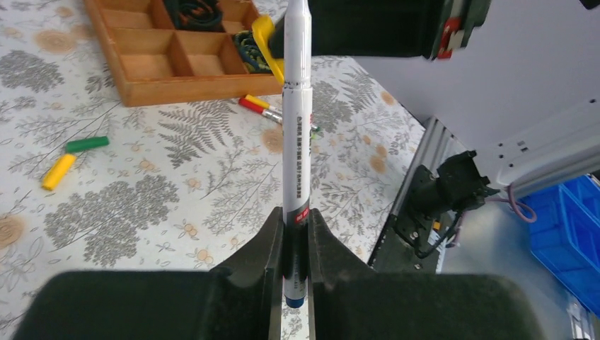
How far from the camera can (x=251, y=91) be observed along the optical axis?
1.635 ft

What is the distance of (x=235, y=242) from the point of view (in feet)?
1.26

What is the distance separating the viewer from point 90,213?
1.050 feet

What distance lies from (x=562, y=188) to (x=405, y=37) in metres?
0.86

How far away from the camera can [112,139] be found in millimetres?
367

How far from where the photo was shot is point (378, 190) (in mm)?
561

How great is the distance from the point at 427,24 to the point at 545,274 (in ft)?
2.72

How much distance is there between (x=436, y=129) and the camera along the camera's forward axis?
2.551 ft

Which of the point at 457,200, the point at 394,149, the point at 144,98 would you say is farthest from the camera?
the point at 394,149

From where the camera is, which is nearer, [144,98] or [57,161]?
[57,161]

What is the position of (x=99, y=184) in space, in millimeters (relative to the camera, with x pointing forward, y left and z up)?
(337, 226, -14)

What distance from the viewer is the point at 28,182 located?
306 millimetres

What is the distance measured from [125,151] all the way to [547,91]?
80.9cm

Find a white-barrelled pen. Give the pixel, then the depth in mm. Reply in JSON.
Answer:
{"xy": [297, 127], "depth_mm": 100}

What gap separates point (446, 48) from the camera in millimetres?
156

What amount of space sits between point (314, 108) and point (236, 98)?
6.15 inches

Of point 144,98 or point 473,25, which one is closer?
point 473,25

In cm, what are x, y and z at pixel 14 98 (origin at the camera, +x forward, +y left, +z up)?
(33.5, 31.8, 8.2)
